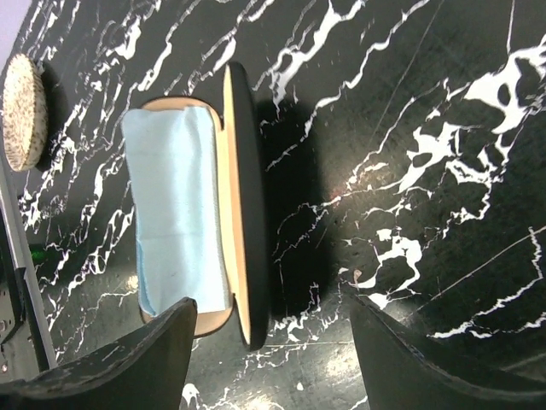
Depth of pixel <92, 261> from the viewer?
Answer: ~34.1 centimeters
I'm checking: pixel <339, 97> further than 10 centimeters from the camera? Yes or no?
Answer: yes
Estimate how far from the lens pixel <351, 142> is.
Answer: ~17.8 centimeters
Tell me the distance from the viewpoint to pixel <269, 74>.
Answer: ~20.3 centimeters
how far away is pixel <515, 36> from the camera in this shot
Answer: ~13.5 centimeters
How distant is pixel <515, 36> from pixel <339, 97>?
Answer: ~7.8 centimeters
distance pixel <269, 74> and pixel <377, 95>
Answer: ~7.0 centimeters
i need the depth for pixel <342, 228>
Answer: ~18.4 centimeters
